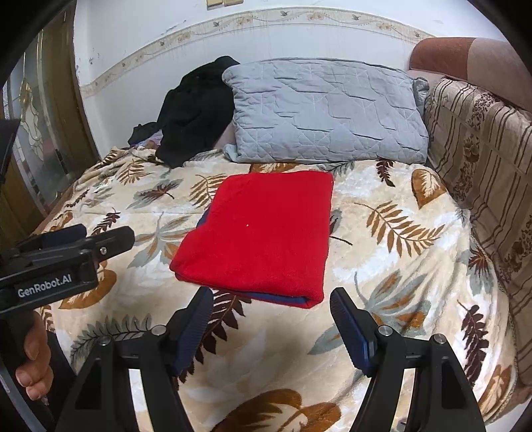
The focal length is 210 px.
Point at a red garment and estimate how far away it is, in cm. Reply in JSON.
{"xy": [262, 232], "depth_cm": 27.2}
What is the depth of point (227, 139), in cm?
61.2
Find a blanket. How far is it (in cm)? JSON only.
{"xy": [399, 265], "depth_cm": 25.6}
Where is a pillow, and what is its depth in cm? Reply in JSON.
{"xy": [326, 109], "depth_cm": 43.2}
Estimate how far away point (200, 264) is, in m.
0.240
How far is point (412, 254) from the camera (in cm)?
26.6
